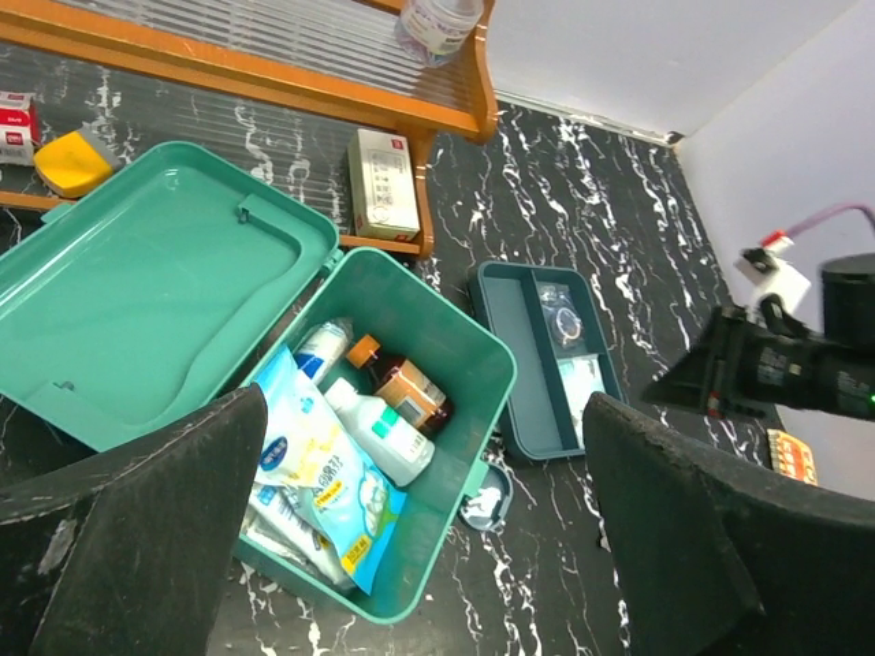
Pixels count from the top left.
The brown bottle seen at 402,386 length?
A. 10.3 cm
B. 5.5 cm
A

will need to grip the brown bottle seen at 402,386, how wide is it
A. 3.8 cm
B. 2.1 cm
A

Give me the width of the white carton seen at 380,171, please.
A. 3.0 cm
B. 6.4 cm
B

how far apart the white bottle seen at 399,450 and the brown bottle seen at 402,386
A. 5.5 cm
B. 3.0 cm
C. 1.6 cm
A

